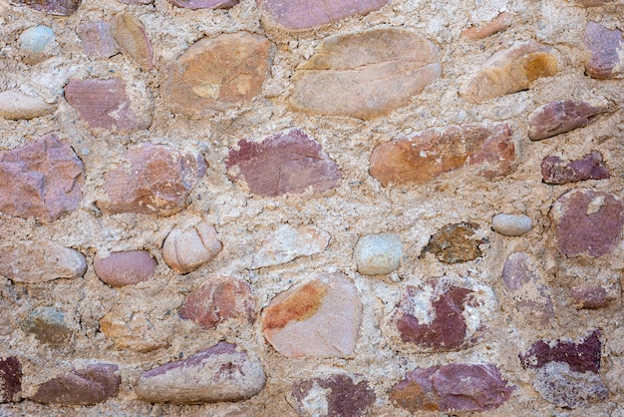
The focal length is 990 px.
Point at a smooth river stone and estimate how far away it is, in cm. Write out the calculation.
Location: (364, 74)
Edge pixels: (292, 92), (436, 56)
Span in the image = √((436 - 292)² + (92 - 56)²) = 148 px
Real span ≈ 23.8 cm
Distance from the camera = focal length × real span / span in the image = 990 × 23.8 / 148 = 159.2 cm
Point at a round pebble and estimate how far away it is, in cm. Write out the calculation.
Location: (378, 253)
Edge pixels: (356, 261), (402, 245)
Span in the image = √((402 - 356)² + (261 - 245)²) = 49 px
Real span ≈ 7.7 cm
Distance from the camera = focal length × real span / span in the image = 990 × 7.7 / 49 = 155.6 cm
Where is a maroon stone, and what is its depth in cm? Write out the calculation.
Location: (452, 389)
Edge pixels: (390, 393), (513, 387)
Span in the image = √((513 - 390)² + (393 - 387)²) = 123 px
Real span ≈ 19.4 cm
Distance from the camera = focal length × real span / span in the image = 990 × 19.4 / 123 = 156.1 cm
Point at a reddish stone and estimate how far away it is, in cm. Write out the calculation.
Location: (446, 154)
Edge pixels: (371, 163), (514, 145)
Span in the image = √((514 - 371)² + (163 - 145)²) = 144 px
Real span ≈ 23.0 cm
Distance from the camera = focal length × real span / span in the image = 990 × 23.0 / 144 = 158.1 cm
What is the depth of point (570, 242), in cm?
154.5
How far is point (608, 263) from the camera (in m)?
1.538
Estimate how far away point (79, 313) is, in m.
1.630
